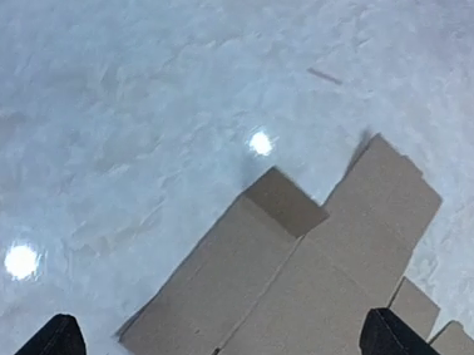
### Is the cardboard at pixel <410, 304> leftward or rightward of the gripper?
right

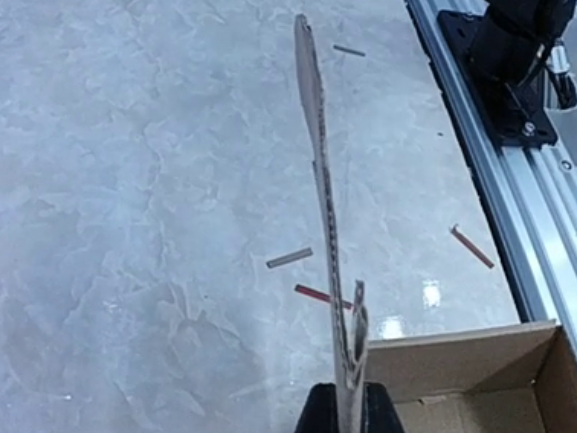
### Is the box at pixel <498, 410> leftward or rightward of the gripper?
right

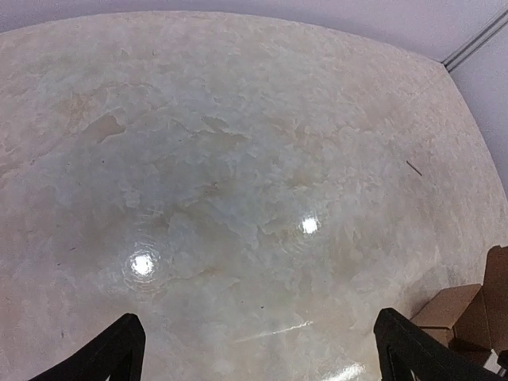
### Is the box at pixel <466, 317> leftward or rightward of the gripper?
right

